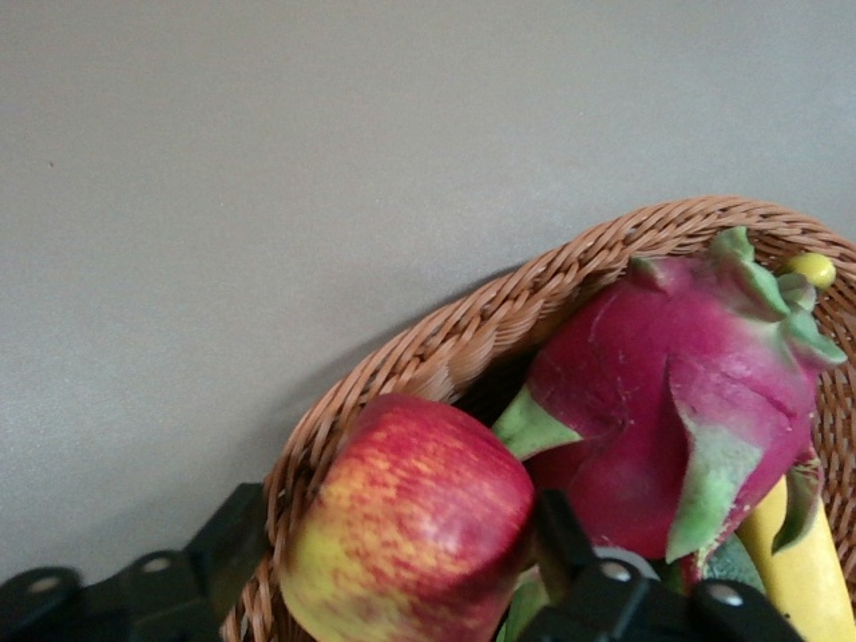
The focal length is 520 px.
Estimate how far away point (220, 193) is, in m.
0.232
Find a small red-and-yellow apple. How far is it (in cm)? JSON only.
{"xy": [408, 528], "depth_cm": 11.9}
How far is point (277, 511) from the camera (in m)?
0.172
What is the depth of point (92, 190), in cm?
21.9
